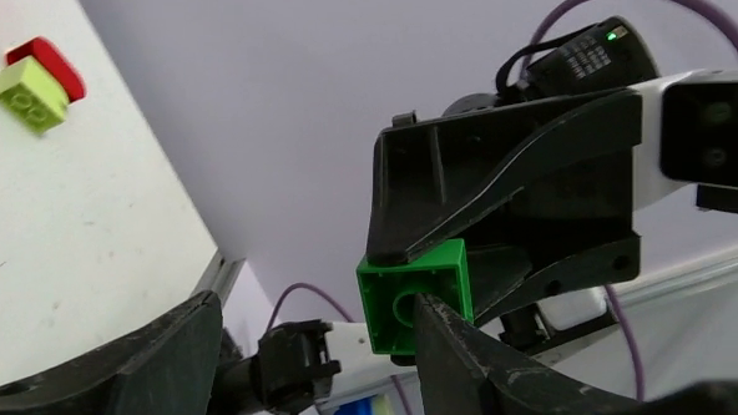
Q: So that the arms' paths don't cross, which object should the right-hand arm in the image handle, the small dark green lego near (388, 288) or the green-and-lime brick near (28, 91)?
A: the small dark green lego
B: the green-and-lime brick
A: A
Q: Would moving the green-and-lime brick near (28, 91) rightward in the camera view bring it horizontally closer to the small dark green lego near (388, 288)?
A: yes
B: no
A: A
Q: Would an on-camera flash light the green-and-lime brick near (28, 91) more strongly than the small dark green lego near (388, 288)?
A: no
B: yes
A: A
